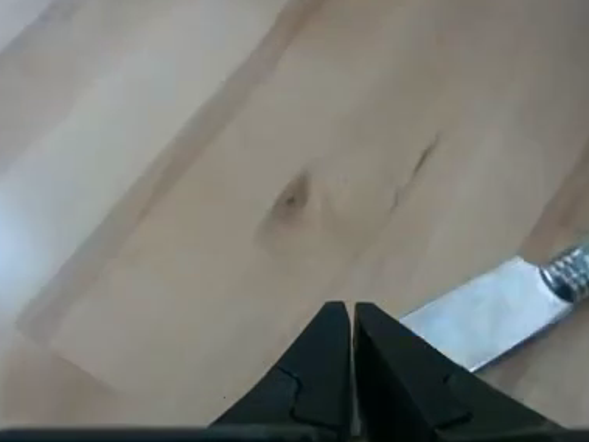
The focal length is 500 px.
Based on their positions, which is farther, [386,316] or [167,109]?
[167,109]

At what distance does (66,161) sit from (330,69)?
0.09 m

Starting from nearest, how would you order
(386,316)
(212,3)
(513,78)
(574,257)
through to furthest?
(386,316), (574,257), (513,78), (212,3)

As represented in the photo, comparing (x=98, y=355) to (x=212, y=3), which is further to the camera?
(x=212, y=3)

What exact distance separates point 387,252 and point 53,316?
9.0 cm

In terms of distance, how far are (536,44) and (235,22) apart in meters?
0.11

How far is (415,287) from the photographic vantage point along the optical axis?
4.91 inches

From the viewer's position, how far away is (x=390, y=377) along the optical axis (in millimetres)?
73

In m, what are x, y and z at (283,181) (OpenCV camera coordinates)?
(-0.003, -0.012, 0.149)

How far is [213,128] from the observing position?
0.17 meters

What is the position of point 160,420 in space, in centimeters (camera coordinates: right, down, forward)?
(-3.1, 4.6, 11.4)

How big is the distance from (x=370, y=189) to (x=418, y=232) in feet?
0.06

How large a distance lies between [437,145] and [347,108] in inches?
1.26

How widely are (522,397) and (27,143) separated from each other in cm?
16.7

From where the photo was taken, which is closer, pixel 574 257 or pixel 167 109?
pixel 574 257

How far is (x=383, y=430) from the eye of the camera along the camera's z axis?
7.7cm

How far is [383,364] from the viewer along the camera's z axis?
0.250 ft

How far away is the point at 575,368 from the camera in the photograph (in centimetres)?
10.9

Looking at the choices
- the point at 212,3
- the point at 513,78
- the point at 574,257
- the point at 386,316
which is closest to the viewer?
the point at 386,316

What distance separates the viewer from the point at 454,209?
0.14 m

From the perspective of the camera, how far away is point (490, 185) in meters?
0.14

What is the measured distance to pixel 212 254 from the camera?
13.8 centimetres

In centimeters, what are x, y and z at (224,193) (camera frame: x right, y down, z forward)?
(-2.1, -0.8, 14.9)
